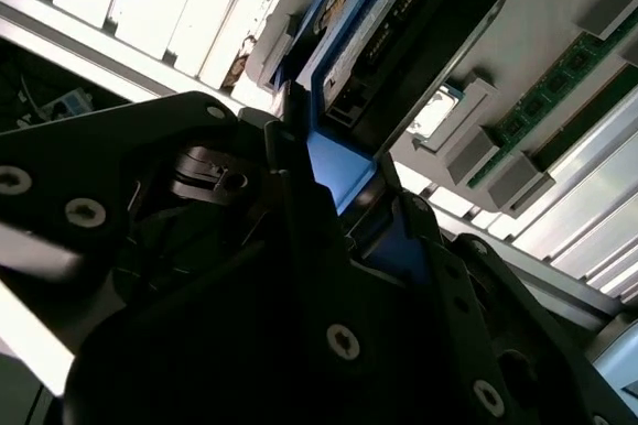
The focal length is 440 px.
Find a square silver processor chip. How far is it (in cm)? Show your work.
Position in the image: (446, 97)
Endpoints: (416, 135), (453, 89)
Apparent size = √((453 - 416)² + (135 - 89)²) = 59 px
Actual size ≈ 3.4 cm
Distance = focal length × actual size / apparent size = 440 × 3.4 / 59 = 25.4 cm
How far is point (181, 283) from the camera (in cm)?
7.1
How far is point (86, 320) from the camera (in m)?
0.065
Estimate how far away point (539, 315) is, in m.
0.103
